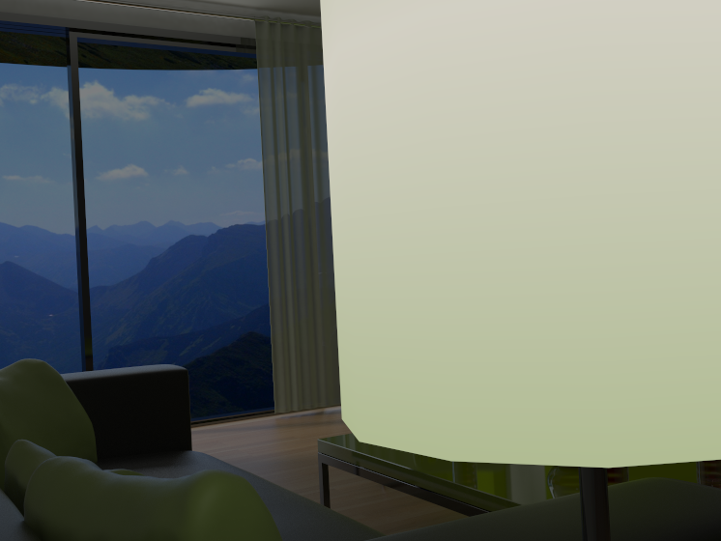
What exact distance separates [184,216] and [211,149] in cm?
97

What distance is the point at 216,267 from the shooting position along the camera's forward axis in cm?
1153

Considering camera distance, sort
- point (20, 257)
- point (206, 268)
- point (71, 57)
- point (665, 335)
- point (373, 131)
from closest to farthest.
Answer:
point (665, 335)
point (373, 131)
point (71, 57)
point (20, 257)
point (206, 268)

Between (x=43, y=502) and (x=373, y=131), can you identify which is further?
(x=43, y=502)

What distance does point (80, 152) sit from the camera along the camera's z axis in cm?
516

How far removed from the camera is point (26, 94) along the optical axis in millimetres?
10879

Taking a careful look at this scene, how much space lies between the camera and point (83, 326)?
5.15 m

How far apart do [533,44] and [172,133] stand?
11518 millimetres

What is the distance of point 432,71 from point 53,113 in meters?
11.5

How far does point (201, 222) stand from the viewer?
11.5 m

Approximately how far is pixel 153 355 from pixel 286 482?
7.89 m

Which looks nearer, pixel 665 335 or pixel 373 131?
pixel 665 335

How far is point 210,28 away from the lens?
5531mm

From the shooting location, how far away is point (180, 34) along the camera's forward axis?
17.8 ft

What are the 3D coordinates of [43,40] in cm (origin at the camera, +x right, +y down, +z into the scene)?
(-398, -289, 1097)

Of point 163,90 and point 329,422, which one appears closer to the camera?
point 329,422

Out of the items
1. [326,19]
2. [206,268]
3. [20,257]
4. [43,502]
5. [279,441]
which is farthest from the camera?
[206,268]

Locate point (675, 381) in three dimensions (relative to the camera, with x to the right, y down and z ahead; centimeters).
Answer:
(13, 5, 35)

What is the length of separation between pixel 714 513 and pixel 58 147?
1105cm

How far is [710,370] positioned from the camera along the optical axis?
347 millimetres

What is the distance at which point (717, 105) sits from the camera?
13.6 inches

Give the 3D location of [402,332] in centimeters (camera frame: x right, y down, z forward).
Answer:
(2, 3, 40)

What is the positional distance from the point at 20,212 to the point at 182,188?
197 centimetres
